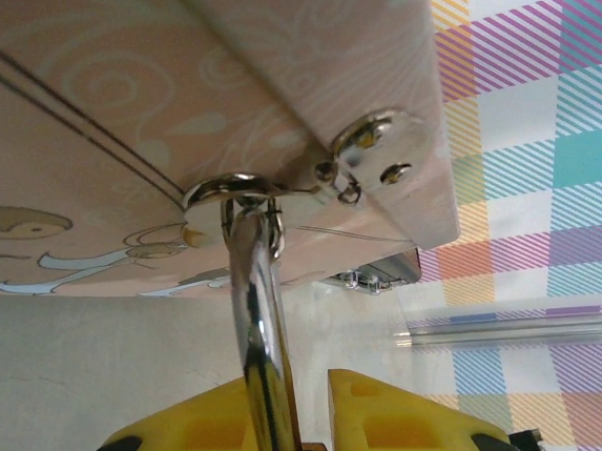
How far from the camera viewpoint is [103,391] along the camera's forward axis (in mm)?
136

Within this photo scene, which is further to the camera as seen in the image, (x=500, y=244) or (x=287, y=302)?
(x=500, y=244)

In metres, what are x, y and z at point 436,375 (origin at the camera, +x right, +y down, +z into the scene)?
(0.273, 0.303, 0.822)

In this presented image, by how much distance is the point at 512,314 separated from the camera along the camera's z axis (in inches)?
31.69

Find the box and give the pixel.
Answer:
(128,108)

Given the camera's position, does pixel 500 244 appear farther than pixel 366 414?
Yes

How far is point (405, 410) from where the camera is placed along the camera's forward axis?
0.229 feet

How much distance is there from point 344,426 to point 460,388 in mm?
834

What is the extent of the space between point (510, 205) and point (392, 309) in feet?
0.80

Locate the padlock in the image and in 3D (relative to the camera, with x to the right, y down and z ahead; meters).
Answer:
(258, 330), at (-0.006, 0.015, 0.057)

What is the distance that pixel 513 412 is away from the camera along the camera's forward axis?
728mm

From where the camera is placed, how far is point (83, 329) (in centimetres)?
13.3

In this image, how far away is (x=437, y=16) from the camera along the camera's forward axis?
1.439 ft

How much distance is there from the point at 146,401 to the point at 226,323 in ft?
0.21

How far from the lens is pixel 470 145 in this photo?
0.55 meters

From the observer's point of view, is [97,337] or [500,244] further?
[500,244]

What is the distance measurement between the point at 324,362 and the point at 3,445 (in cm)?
25.8

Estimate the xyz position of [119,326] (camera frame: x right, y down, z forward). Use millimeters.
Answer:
(-66, 37, 147)

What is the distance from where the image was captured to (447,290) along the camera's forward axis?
77.2 centimetres
